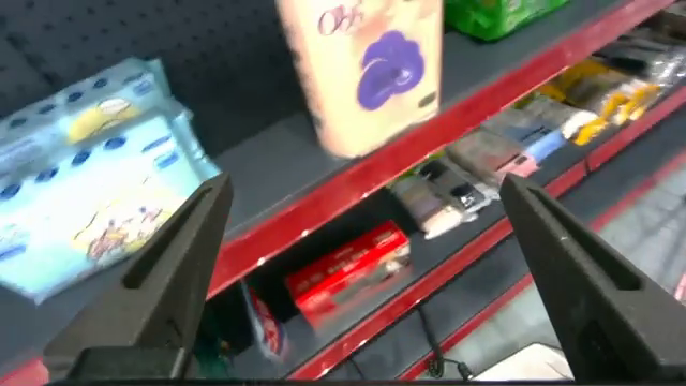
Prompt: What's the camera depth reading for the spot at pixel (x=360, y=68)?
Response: 0.336m.

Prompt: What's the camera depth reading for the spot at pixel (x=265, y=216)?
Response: 0.377m.

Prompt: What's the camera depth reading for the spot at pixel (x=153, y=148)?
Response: 0.318m.

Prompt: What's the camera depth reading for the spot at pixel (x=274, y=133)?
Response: 0.468m.

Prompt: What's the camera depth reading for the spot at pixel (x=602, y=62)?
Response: 0.996m.

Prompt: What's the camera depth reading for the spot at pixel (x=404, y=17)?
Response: 0.329m.

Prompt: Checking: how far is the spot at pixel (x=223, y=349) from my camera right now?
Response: 0.677m.

